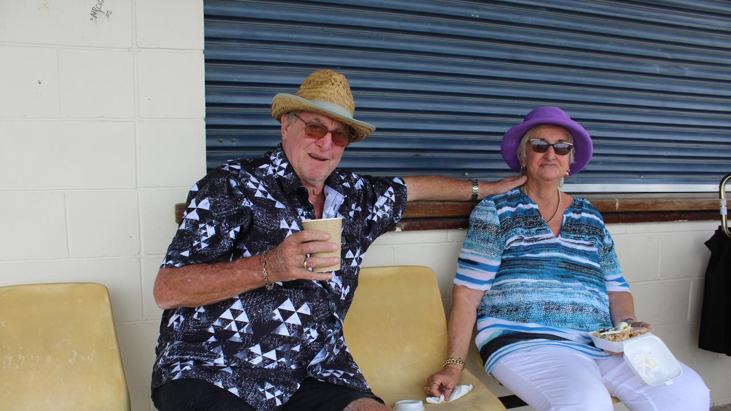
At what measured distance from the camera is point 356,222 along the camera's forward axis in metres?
2.14

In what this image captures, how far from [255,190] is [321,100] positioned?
0.39 m

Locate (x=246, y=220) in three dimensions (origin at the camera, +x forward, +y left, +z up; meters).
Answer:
(1.81, 0.40, -0.05)

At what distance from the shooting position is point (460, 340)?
238 centimetres

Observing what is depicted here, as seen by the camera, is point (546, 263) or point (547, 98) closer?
point (546, 263)

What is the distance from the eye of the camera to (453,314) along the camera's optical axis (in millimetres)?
2430

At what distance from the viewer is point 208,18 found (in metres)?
2.46

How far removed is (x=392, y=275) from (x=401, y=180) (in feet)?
1.40

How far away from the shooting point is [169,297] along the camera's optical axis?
1674 millimetres

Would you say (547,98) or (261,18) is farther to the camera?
(547,98)

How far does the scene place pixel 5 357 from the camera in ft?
6.42

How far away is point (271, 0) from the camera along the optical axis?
2.54 m

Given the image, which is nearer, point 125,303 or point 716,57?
point 125,303

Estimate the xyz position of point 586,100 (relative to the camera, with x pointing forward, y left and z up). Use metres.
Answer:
(3.19, -1.29, 0.61)

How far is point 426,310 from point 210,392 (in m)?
1.09

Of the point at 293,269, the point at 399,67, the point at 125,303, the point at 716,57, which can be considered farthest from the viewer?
the point at 716,57

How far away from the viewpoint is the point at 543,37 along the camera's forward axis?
3059 millimetres

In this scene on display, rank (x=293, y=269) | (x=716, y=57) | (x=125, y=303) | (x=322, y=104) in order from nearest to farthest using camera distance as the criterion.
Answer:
(x=293, y=269) → (x=322, y=104) → (x=125, y=303) → (x=716, y=57)

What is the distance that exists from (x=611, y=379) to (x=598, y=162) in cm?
150

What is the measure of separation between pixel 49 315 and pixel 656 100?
3394 millimetres

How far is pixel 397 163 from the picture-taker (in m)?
2.87

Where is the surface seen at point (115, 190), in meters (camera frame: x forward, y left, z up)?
(2.23, 1.02, 0.06)

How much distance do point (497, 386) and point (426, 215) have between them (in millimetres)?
1061
